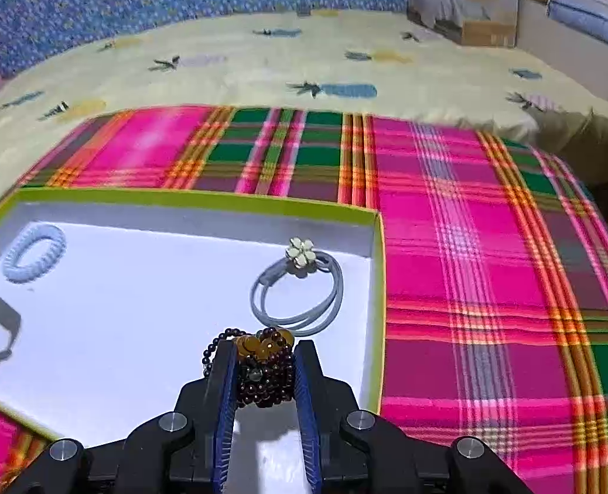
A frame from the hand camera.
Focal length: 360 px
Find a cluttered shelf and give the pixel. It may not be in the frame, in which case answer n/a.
n/a
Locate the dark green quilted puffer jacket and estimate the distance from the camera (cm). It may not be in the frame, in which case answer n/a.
n/a
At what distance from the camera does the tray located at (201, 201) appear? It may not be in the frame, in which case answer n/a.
20.8 cm.
